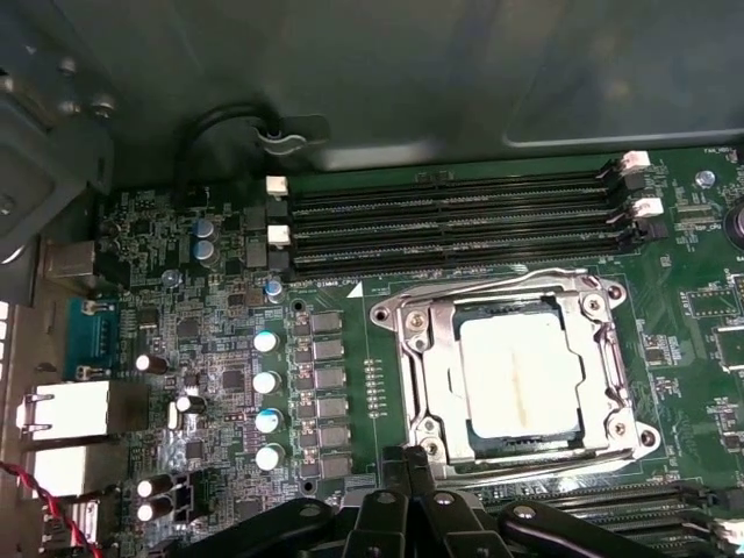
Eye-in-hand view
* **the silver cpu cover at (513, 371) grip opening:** 83mm
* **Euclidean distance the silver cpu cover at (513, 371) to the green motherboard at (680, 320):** 75mm
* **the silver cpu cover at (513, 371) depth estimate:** 167mm
